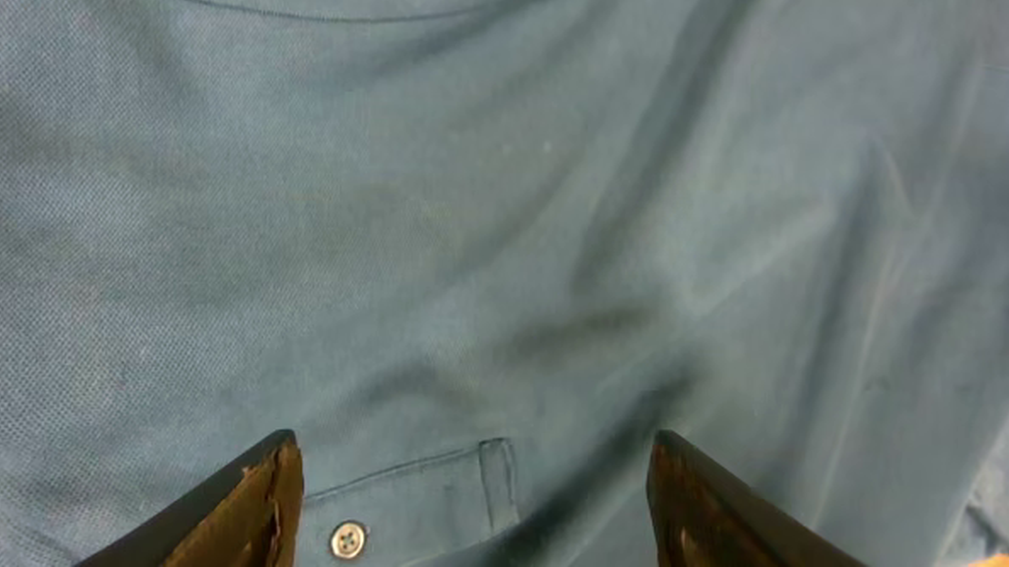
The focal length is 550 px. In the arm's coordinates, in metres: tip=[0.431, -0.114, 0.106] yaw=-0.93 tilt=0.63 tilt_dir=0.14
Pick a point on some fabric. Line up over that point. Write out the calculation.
Fabric: at (428, 209)
Going straight down, the gripper lands at: (372, 376)
Offset right in the image: about 0.019 m
Offset up in the image: about 0.064 m
Image right, in the arm's axes = (cos(yaw), sin(yaw)) = (cos(-0.93), sin(-0.93)) = (0.598, -0.802)
Image up, in the arm's axes = (-sin(yaw), cos(yaw)) = (0.802, 0.598)
Move = offset right * image right + offset up * image up = 0.019 * (0.598, -0.802) + 0.064 * (0.802, 0.598) = (0.063, 0.023) m
Goal = tip + move = (0.431, -0.114) + (0.063, 0.023) = (0.494, -0.091) m
Length of the move = sqrt(0.063^2 + 0.023^2) = 0.067 m
Lined up to begin with (within 0.02 m)? 0.067 >= 0.02, so no
